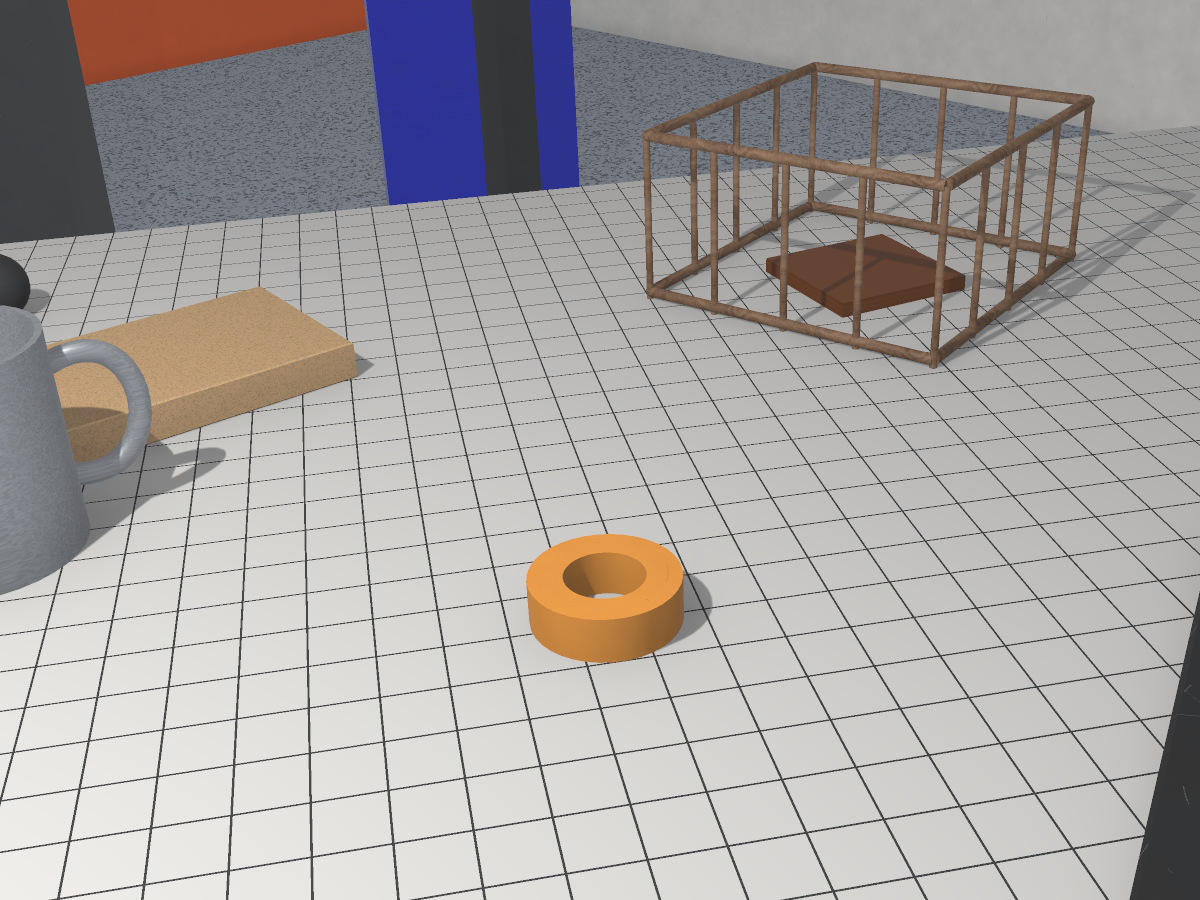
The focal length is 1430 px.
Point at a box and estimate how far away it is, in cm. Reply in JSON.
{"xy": [202, 368], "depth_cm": 72.6}
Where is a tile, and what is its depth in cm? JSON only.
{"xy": [883, 275], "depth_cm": 83.1}
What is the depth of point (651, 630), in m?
0.525
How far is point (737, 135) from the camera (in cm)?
86.5
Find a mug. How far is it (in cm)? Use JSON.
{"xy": [43, 449], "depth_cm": 58.0}
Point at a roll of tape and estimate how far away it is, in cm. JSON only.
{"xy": [605, 619], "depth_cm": 51.6}
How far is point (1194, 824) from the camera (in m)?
0.423
